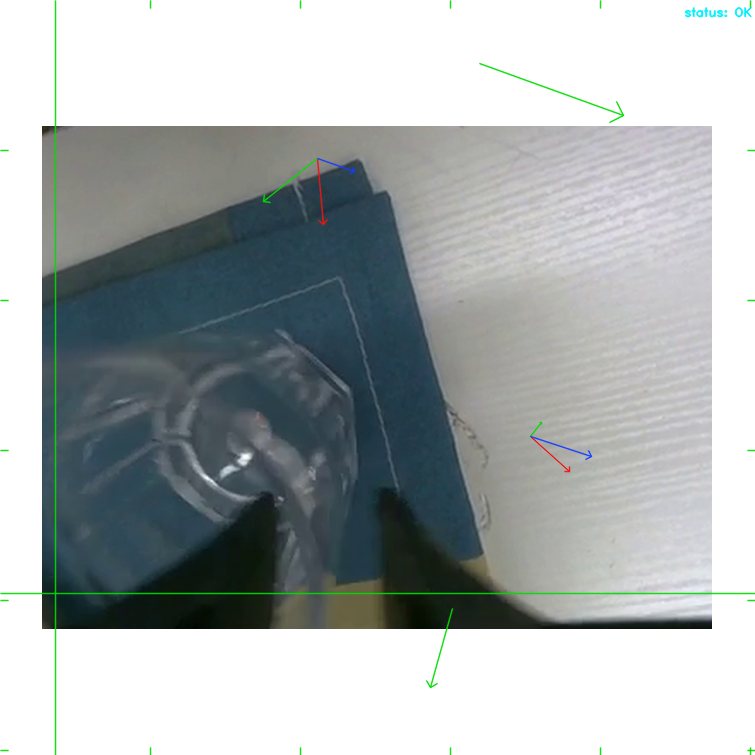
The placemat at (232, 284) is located three inches from the end effector's fingertips.
